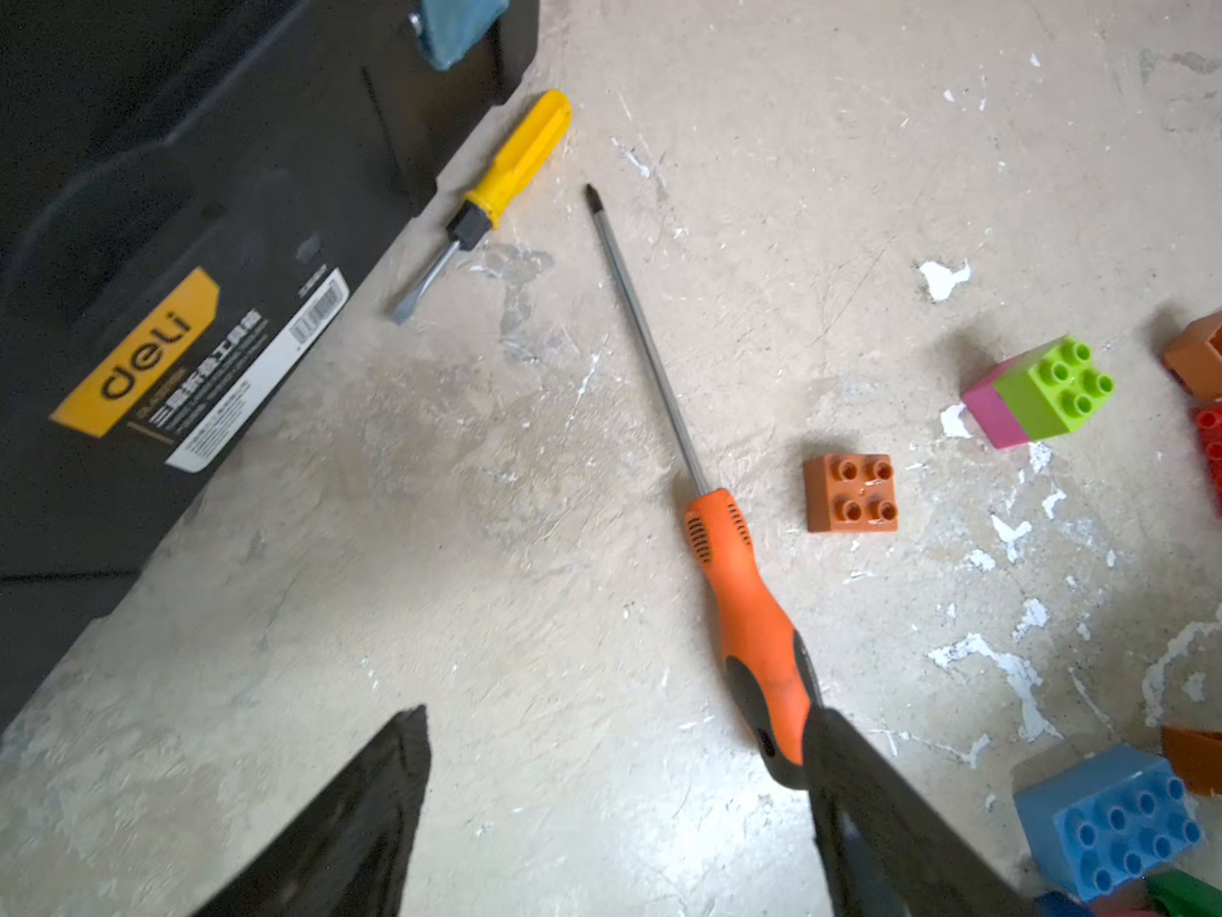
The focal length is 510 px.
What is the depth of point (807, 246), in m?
0.264
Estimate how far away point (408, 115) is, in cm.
18.5
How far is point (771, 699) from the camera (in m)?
0.189
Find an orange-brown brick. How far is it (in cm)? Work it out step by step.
Location: (849, 482)
Endpoints: (806, 493), (894, 493)
Size in pixels = 894 - 806 = 88 px
Actual size ≈ 3.7 cm
Distance from the camera = focal length · actual size / size in pixels = 510 · 3.7 / 88 = 21.4 cm
